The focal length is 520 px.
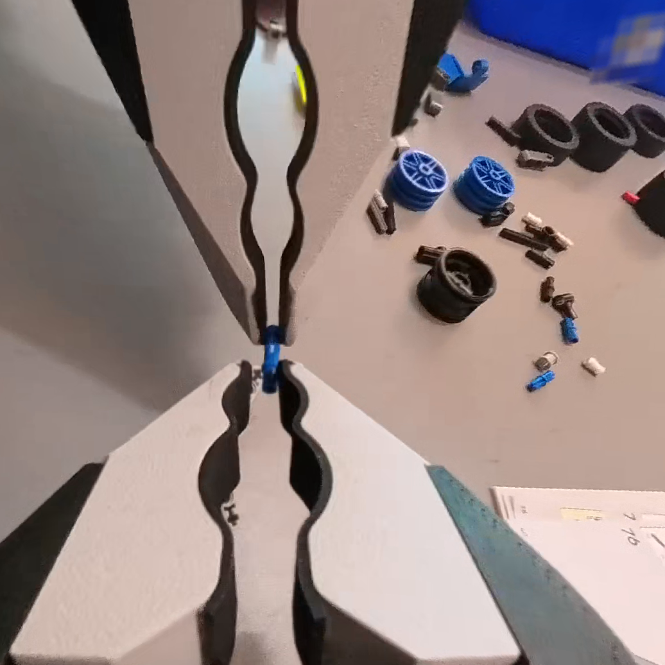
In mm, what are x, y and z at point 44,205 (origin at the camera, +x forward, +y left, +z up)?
(210, 121, 50)

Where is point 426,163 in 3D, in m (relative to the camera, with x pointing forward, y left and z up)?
(0.315, -0.047, 0.088)

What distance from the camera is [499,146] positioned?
1.254 ft

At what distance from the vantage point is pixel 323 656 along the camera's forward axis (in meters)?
0.07

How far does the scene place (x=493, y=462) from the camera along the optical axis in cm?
23.5

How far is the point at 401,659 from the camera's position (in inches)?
2.35

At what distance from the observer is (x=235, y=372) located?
0.396 ft

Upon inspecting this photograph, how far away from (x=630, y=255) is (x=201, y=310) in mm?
295

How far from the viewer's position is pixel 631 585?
21.3cm

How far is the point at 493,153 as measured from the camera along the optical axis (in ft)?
1.23

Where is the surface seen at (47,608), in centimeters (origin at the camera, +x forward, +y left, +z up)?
(5.9, 3.8, -3.7)

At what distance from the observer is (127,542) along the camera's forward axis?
2.78 inches

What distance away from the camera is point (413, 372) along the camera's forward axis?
9.61 inches
